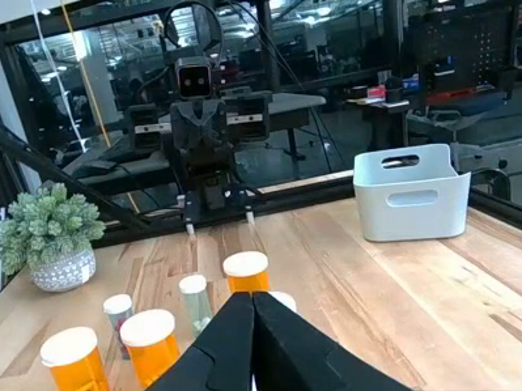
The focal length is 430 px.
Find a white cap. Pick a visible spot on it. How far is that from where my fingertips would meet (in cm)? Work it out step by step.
Where the fingertips would meet: pixel (258, 308), depth ≈ 10.9 cm
White cap: pixel (147, 327), depth ≈ 35.2 cm
Ahead = object depth − fingertip depth = 35.2 − 10.9 = 24.3 cm
Right of the fingertips ≈ -6.9 cm
Down from the fingertips ≈ 5.7 cm
Distance = √(ahead² + right² + down²) = √(24.3² + (-6.9)² + 5.7²) = 25.9 cm
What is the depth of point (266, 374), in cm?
8.4
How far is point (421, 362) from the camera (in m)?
0.345
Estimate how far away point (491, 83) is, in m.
2.232
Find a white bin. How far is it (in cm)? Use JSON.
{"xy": [411, 198], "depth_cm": 52.8}
